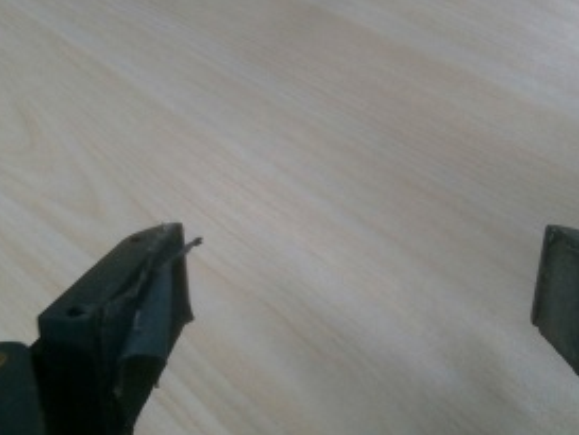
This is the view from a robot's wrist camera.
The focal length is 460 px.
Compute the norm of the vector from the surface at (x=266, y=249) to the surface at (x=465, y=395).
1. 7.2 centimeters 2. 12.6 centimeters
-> 1
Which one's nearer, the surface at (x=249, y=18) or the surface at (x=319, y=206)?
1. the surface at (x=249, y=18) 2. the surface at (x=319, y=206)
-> 2
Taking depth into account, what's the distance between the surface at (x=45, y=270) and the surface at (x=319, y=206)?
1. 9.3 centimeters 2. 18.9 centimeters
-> 1
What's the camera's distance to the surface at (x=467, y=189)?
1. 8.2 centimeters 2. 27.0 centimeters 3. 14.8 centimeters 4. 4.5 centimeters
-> 3
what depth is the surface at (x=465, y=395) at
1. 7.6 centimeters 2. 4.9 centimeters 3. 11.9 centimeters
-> 3
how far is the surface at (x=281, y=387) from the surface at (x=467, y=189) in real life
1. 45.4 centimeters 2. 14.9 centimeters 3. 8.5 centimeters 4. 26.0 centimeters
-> 3
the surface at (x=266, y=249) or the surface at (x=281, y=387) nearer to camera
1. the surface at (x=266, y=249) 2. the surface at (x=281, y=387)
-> 2
